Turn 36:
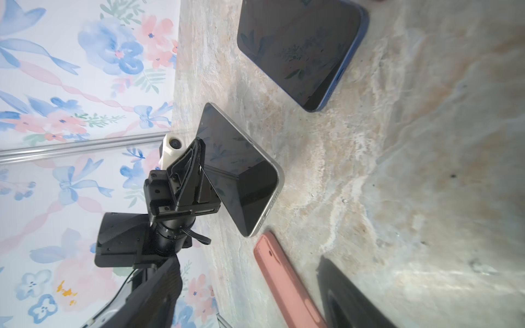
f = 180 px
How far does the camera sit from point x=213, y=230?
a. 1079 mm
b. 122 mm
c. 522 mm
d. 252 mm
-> c
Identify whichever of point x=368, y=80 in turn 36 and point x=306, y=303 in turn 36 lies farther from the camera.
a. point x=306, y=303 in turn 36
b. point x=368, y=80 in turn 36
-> a
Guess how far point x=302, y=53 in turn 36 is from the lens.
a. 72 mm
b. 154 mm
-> b
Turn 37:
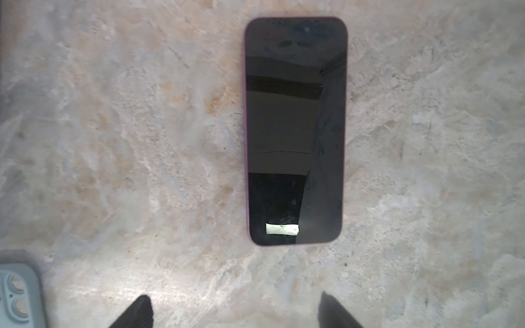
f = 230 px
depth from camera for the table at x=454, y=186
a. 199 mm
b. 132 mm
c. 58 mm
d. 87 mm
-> a
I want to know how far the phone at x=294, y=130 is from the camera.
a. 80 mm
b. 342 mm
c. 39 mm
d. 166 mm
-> d
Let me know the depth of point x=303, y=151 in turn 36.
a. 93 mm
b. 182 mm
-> b
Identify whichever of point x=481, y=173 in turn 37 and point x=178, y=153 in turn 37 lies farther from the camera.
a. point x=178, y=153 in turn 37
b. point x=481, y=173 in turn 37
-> b
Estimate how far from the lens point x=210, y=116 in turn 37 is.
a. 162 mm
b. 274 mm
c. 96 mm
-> a
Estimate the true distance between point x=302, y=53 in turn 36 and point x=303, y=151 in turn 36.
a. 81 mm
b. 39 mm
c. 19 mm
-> a
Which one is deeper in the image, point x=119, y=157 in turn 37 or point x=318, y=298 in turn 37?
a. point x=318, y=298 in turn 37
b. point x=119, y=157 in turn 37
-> a
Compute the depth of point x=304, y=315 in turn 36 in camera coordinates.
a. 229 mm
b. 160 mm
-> a
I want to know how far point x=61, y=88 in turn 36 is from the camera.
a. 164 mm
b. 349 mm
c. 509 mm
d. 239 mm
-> c
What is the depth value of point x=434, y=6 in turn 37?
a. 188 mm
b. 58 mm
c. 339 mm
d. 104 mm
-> a
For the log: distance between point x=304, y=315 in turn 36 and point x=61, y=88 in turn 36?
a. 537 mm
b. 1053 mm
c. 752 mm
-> c
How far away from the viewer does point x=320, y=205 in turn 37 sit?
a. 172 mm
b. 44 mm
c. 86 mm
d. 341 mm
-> a
